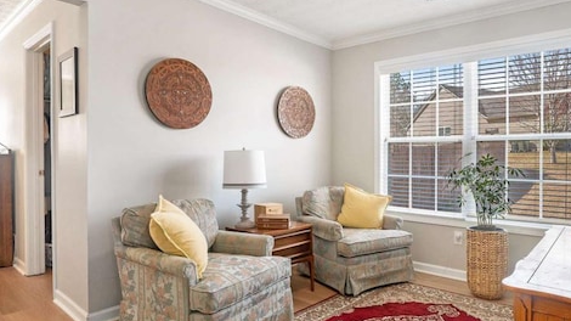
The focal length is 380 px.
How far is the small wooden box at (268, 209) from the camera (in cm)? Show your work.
Edges: (253, 210), (283, 208)
Real size: about 25.2 cm
Size in pixels = sqrt((283 - 253)^2 + (210 - 208)^2) = 30 px
Distance from the camera = focal length * real size / size in pixels = 380 * 25.2 / 30 = 319.2 cm
